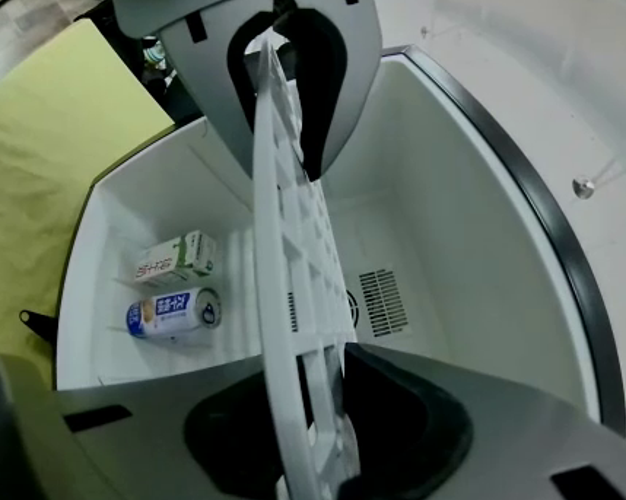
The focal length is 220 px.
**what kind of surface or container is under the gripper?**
it's the inside of an open white bin that looks like a cooler or small fridge.

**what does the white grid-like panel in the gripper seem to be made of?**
it looks like it's made of white plastic.

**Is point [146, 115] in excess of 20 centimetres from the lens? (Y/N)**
Y

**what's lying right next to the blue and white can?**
a small white and green carton

